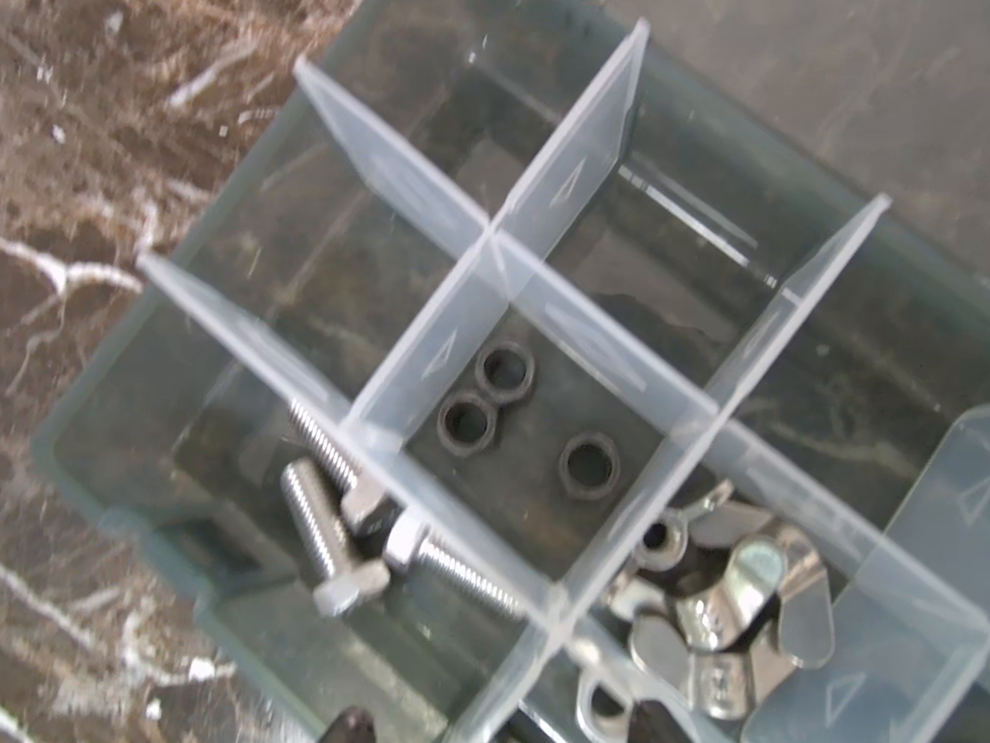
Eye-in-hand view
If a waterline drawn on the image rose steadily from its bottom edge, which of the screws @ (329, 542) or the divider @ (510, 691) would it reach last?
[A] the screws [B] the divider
A
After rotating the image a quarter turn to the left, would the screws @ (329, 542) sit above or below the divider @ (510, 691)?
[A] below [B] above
A
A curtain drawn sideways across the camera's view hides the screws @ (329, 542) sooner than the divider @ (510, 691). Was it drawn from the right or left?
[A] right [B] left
B
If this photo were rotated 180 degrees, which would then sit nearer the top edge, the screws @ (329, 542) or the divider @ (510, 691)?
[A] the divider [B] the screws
A
